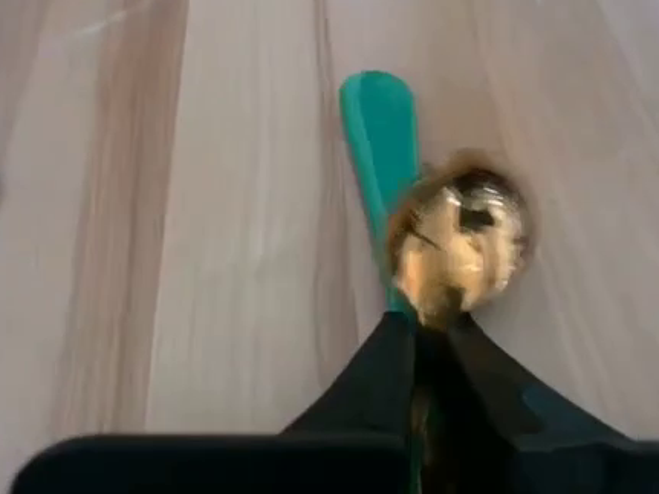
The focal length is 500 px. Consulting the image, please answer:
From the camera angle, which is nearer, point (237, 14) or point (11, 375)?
point (11, 375)

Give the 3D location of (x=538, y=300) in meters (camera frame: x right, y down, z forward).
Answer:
(0.046, 0.012, 0.103)

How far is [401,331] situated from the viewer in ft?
0.299

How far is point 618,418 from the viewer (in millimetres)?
91

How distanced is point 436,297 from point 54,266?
0.083 meters

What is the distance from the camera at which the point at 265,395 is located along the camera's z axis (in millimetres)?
97

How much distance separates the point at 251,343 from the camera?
0.336ft

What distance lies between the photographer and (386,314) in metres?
0.102

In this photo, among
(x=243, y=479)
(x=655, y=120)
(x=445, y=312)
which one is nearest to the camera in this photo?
(x=243, y=479)

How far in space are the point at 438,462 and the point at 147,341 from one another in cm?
6.2

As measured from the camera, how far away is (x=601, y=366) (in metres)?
0.096

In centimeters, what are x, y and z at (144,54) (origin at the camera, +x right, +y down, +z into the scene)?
(-5.1, -5.3, 14.1)

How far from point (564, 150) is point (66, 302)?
12.1 cm

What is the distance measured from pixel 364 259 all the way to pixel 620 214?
62 mm

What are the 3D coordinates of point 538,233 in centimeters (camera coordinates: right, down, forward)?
(4.9, -0.3, 11.0)

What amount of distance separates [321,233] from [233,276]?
0.071 feet

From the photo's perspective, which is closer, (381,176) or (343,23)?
(381,176)

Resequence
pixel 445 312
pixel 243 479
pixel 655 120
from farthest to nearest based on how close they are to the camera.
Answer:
pixel 655 120 > pixel 445 312 > pixel 243 479

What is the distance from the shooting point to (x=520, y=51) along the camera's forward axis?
0.135 meters

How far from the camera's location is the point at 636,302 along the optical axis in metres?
0.102

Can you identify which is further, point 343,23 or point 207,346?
point 343,23

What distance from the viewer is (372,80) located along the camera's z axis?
0.414ft

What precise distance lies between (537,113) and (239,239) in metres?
0.083
